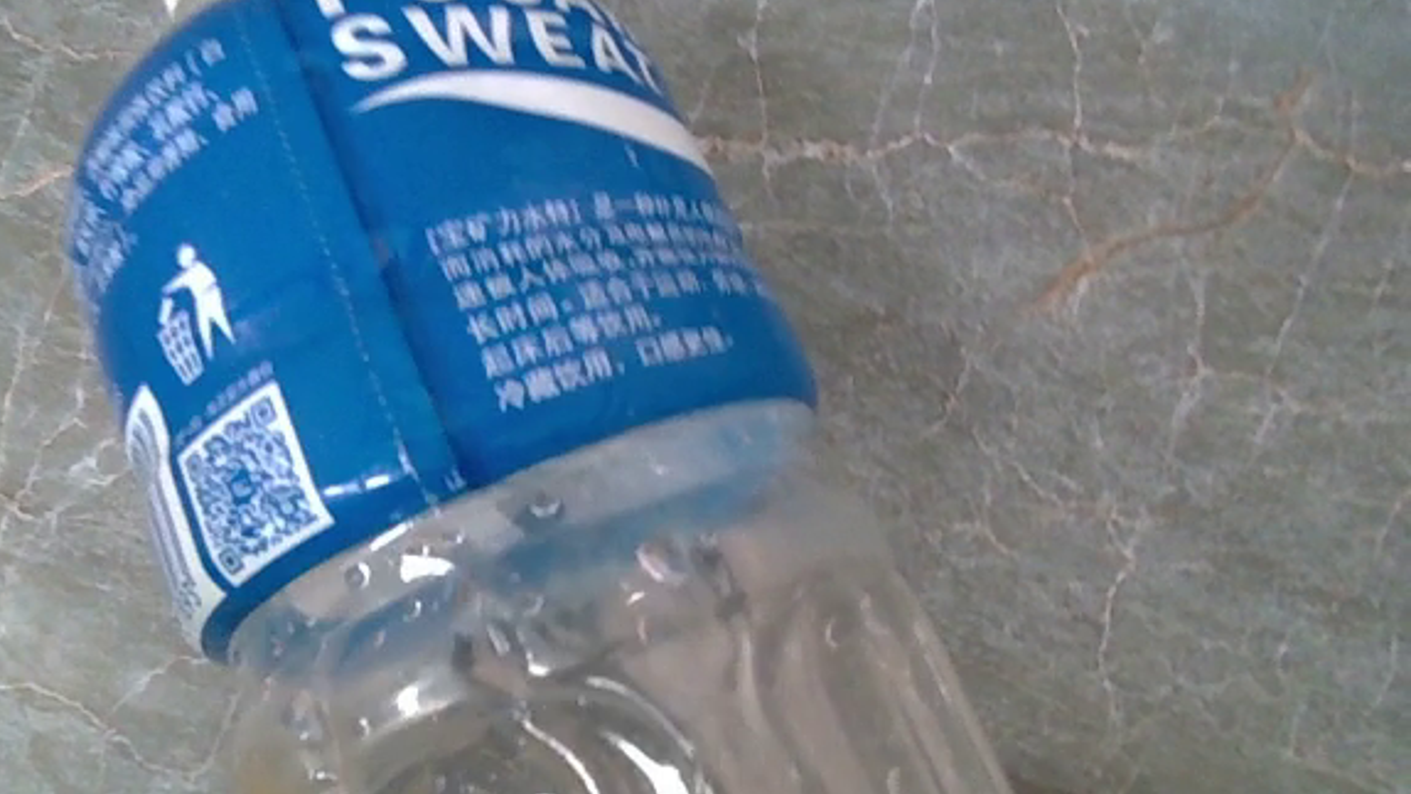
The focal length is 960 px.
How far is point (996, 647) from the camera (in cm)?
11.7
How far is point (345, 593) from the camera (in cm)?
6.8
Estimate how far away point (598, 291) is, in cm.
7.0
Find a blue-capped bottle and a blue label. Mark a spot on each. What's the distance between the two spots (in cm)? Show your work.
Blue-capped bottle: at (517, 473), depth ~ 6.6 cm
Blue label: at (404, 234), depth ~ 6.9 cm
Offset in the image plane ~ 1.9 cm
Depth offset = 6.9 - 6.6 = 0.3 cm
Distance = sqrt(offset in the image plane**2 + depth offset**2) = sqrt(1.9**2 + 0.3**2) = 1.9 cm
